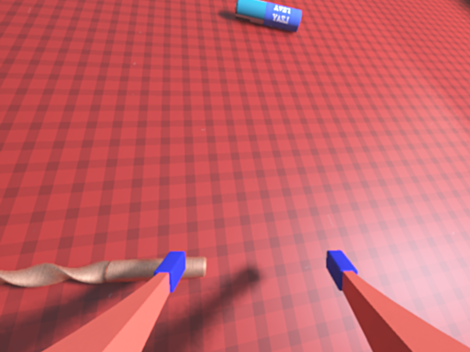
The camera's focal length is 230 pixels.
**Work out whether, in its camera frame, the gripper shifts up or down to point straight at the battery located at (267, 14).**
Up.

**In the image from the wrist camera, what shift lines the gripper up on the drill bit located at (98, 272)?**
Left: 0.074 m, down: 0.007 m.

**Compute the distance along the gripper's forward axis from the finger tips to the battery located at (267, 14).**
About 0.161 m.

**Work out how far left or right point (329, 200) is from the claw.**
Right: 0.051 m.

